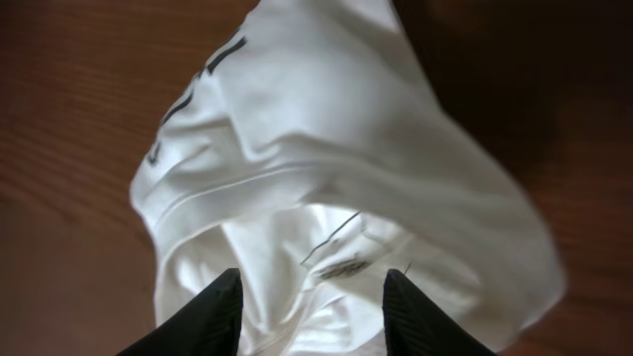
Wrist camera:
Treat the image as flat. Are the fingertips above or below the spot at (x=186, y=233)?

Below

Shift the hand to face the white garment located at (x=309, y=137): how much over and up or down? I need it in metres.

Left by 0.002 metres and up by 0.028 metres

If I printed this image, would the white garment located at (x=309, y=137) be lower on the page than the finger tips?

No

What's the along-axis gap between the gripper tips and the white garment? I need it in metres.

0.065 metres

